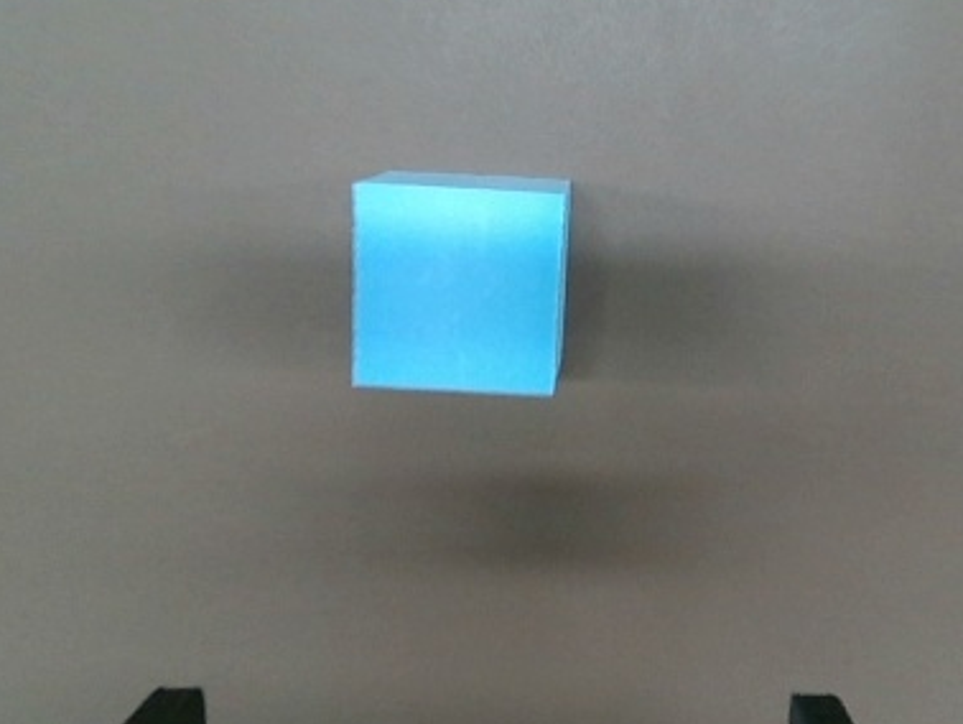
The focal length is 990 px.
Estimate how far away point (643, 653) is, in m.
0.376
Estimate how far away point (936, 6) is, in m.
0.320
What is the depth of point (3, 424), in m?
0.357
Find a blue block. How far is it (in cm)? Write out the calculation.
Pixel: (457, 253)
Endpoints: (453, 391), (463, 177)
Apparent size = √((463 − 453)² + (391 − 177)²) = 214 px
Real size ≈ 6.2 cm
Depth = focal length × real size / apparent size = 990 × 6.2 / 214 = 28.7 cm
